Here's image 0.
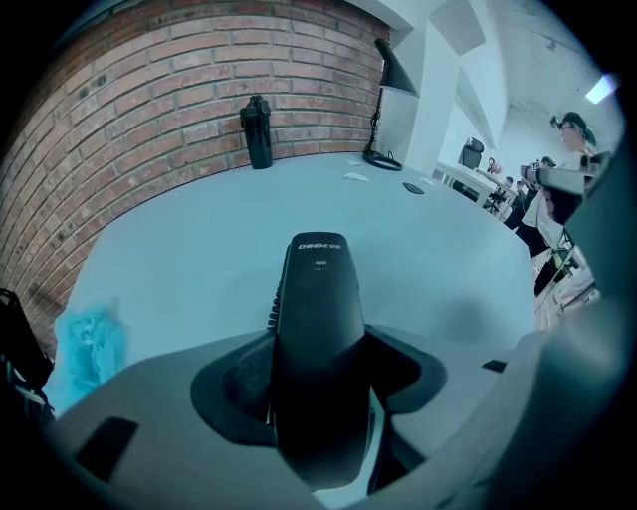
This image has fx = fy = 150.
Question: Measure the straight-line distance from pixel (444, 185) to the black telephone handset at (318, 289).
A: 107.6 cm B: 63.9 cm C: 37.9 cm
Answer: B

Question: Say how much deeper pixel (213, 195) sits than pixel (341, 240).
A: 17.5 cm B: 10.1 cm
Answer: A

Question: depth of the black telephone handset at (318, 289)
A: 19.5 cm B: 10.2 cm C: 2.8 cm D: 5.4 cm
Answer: B

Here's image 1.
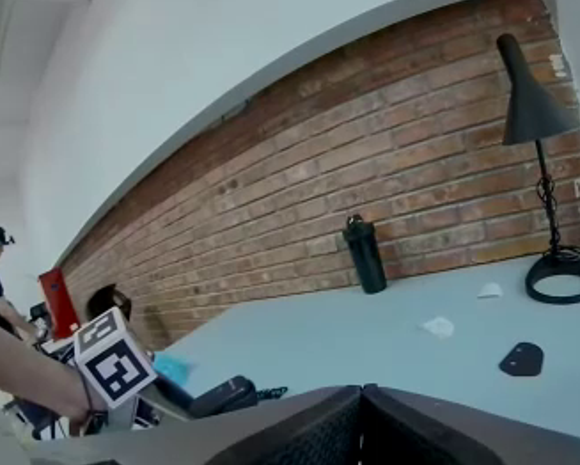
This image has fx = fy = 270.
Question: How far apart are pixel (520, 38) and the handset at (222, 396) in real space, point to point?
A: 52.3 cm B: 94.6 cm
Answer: B

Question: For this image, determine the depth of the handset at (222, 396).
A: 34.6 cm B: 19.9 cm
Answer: A

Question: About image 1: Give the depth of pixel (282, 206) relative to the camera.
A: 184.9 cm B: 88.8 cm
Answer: B

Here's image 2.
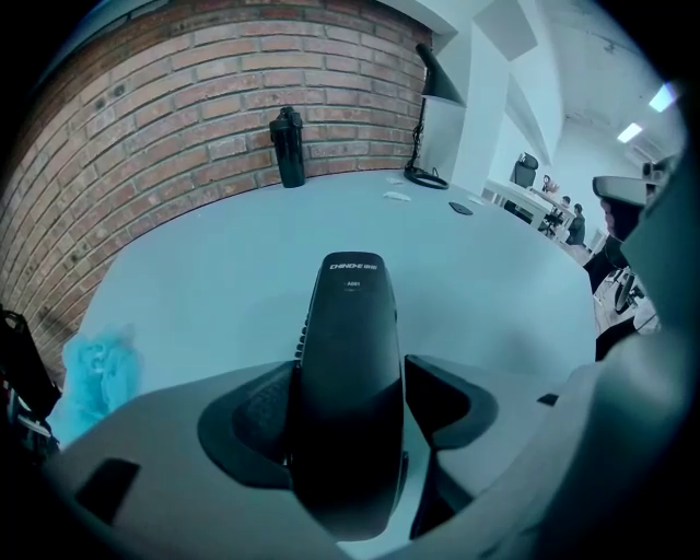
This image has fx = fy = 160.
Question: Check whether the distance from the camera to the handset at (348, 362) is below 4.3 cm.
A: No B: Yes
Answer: A

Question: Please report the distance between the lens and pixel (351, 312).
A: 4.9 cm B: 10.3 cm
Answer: B

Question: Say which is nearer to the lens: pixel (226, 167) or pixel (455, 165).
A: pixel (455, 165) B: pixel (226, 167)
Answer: B

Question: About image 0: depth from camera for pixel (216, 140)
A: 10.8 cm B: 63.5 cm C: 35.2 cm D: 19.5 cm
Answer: C

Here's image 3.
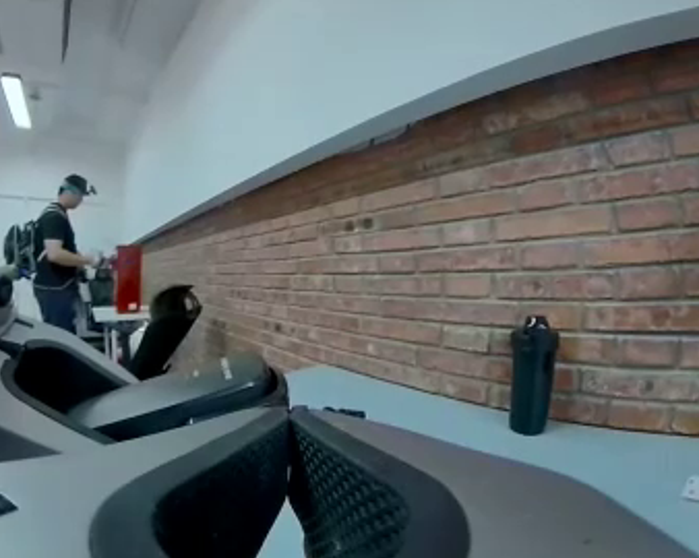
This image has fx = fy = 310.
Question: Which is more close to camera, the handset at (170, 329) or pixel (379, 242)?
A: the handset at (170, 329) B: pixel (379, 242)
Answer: B

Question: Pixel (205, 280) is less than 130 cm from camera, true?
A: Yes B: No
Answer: B

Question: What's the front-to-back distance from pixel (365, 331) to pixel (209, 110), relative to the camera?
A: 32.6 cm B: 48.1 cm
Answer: B

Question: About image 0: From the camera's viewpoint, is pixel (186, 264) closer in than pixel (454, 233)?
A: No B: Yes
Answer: B

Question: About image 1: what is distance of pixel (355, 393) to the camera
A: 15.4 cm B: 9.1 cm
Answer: B

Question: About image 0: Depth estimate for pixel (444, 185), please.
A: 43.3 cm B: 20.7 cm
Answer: A

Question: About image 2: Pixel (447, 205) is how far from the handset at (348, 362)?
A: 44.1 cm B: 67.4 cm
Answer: A

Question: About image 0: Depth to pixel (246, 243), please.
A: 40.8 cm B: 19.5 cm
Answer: B

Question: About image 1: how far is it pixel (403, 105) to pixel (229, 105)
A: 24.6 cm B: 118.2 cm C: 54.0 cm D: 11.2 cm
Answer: C

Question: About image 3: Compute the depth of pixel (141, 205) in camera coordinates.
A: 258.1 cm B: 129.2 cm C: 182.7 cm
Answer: A

